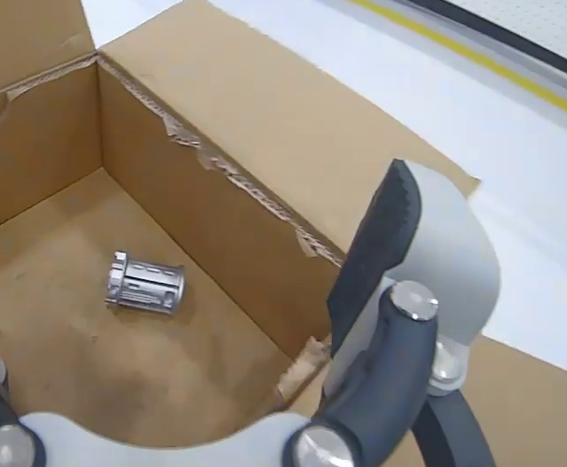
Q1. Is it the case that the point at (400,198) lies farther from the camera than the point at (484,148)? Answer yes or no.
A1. no

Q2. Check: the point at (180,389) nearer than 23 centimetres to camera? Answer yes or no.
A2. no

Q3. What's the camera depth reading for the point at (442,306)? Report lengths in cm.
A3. 9.6

